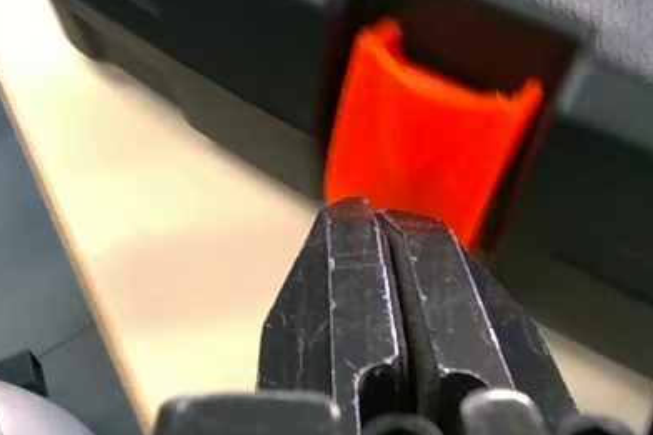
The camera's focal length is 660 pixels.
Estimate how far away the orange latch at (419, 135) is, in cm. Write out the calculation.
True size ≈ 3.1 cm
Edges: (340, 101), (505, 172)
Size in pixels = √((505 − 340)² + (172 − 101)²) = 180 px
Depth = focal length × true size / size in pixels = 660 × 3.1 / 180 = 11.4 cm
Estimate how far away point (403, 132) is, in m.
0.107
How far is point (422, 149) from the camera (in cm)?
10.7
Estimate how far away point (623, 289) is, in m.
0.110
